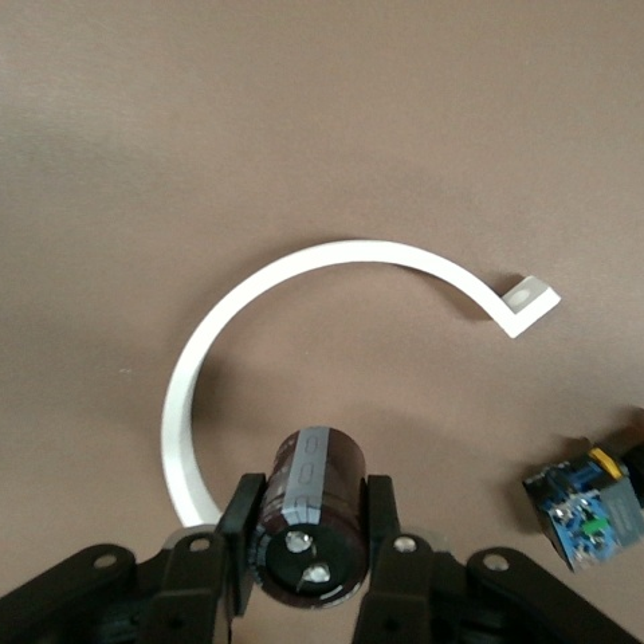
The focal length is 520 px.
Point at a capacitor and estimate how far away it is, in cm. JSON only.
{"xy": [309, 542], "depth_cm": 12.0}
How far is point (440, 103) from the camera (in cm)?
21.0
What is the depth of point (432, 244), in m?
0.219
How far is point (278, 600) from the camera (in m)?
0.124
